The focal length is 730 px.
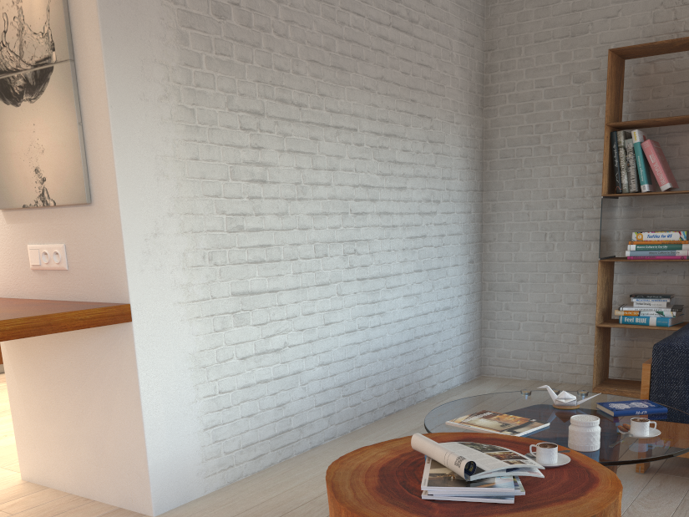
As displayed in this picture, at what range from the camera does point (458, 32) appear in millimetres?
5293

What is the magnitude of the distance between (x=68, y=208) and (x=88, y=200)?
0.54 ft

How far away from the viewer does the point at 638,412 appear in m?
2.85

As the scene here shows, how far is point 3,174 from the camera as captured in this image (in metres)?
3.34

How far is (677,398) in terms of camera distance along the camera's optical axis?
3.19 meters

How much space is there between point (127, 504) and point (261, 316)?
1092mm

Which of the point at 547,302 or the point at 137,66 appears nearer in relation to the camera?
the point at 137,66

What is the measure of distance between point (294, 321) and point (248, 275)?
1.36 ft

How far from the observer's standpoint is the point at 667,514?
2.81 metres

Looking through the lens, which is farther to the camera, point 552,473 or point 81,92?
point 81,92

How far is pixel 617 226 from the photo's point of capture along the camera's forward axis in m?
5.10

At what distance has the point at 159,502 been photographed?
9.97 ft

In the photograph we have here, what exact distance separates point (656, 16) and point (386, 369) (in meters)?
2.80

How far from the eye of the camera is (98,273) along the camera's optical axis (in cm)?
307

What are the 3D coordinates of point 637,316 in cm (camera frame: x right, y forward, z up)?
(190, 471, -37)

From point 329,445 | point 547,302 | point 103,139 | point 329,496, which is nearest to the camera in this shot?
point 329,496

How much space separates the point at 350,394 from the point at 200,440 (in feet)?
3.92

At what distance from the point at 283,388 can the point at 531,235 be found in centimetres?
256

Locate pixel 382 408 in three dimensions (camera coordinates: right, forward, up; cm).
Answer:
(24, 451, -94)

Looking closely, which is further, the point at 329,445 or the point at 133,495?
the point at 329,445

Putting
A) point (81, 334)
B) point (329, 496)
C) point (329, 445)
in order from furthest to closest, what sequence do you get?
point (329, 445), point (81, 334), point (329, 496)

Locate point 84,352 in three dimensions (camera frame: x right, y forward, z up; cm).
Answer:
(-113, 318, -40)

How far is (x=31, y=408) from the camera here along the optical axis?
3462 millimetres
